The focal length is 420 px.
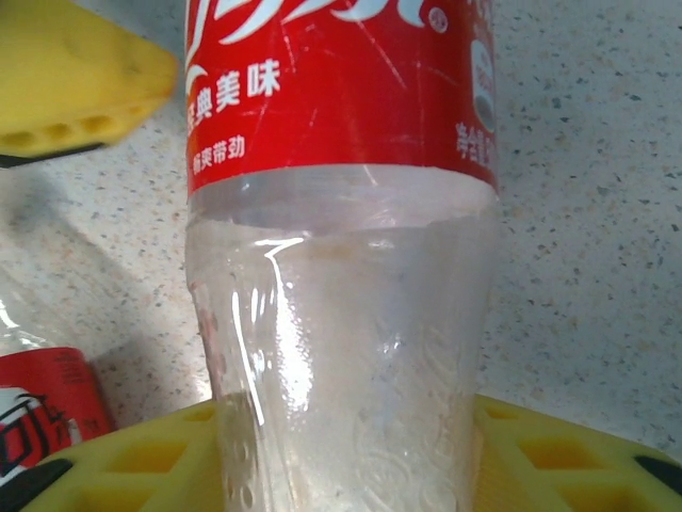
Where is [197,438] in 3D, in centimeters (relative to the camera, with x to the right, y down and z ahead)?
(-2.4, 3.0, 6.9)

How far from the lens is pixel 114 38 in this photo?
0.429 ft

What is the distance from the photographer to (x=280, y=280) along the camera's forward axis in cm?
6.4

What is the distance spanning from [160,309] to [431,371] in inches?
6.42

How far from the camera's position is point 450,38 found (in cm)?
6.7

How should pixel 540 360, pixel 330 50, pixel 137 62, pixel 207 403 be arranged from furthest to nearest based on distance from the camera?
pixel 540 360
pixel 137 62
pixel 207 403
pixel 330 50

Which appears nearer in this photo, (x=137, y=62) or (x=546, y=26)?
(x=137, y=62)

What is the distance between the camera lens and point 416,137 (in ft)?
0.211

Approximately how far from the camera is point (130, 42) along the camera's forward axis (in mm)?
132

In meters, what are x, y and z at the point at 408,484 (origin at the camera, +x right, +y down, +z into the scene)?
(0.010, 0.033, 0.061)

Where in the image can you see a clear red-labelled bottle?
[341,267]

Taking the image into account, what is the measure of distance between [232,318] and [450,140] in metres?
0.045

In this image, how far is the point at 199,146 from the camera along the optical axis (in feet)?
0.233

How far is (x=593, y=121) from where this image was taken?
0.535 ft

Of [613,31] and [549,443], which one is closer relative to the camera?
[549,443]

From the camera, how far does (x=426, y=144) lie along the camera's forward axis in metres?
0.065

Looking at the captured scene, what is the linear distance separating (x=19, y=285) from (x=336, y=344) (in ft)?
0.743

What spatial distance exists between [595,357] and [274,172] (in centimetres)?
14.5
